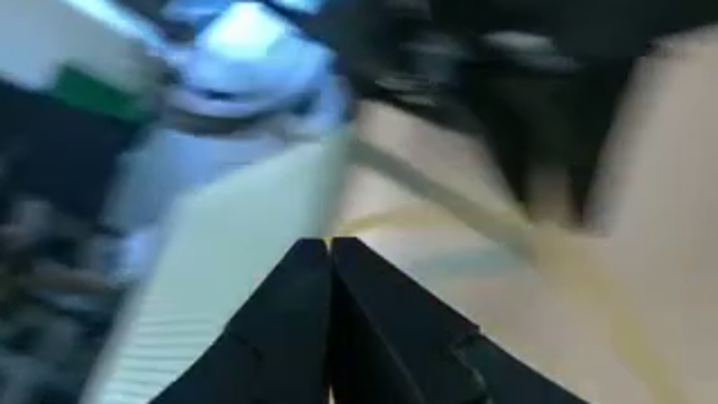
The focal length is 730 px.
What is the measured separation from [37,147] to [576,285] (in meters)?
3.692

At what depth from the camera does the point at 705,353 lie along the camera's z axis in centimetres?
35.6

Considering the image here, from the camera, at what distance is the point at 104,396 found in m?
0.492

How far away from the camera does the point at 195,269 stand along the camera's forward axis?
0.469 meters

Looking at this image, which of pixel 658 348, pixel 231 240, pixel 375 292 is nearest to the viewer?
pixel 375 292

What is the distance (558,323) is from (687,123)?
0.130m

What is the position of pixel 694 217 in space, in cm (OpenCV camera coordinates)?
(16.5, 0.7, 39.3)

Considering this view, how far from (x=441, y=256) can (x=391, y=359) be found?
46.9 cm

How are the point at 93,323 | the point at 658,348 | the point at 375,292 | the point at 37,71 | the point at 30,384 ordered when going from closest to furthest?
the point at 375,292
the point at 658,348
the point at 30,384
the point at 93,323
the point at 37,71

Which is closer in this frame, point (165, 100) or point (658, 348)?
point (658, 348)

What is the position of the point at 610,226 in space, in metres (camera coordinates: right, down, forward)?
(0.137, 0.013, 0.432)

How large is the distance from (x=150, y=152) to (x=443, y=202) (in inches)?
147.21

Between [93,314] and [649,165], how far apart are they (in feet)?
11.342

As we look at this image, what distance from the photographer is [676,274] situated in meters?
0.387

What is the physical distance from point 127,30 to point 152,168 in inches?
33.13

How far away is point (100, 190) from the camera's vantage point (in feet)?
12.254

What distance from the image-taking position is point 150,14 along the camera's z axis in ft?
13.164

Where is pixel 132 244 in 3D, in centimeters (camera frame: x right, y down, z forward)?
(-118.9, 22.6, 372.7)

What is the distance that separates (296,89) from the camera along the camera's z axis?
11.191 feet

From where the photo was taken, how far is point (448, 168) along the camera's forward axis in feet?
1.921

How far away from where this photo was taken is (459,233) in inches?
21.14

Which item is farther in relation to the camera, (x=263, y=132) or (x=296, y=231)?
(x=263, y=132)
